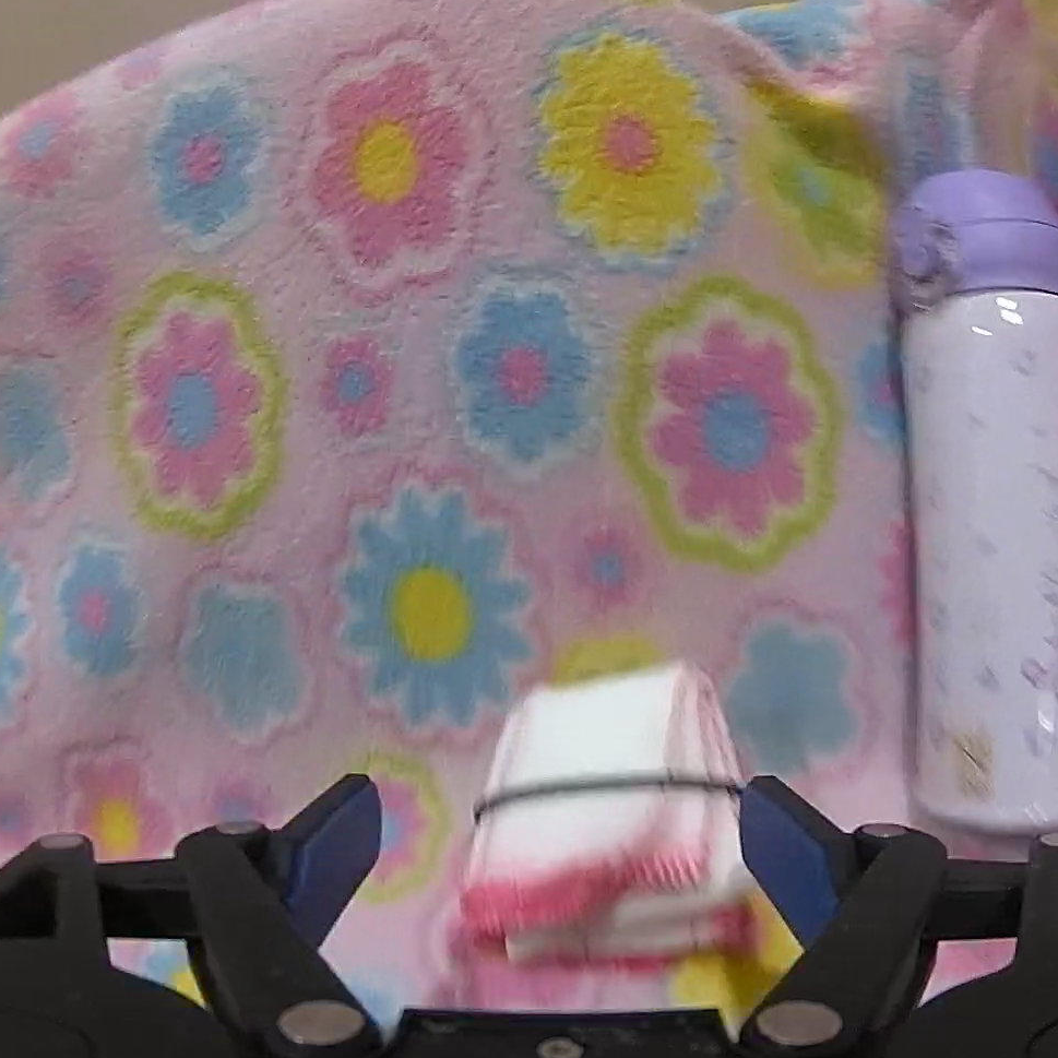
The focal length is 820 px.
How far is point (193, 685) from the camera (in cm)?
25.9
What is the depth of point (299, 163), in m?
0.208
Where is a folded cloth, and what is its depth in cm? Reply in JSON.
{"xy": [610, 811], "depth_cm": 20.1}
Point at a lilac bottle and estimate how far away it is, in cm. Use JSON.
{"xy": [1007, 506], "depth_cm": 19.9}
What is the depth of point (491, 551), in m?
0.244
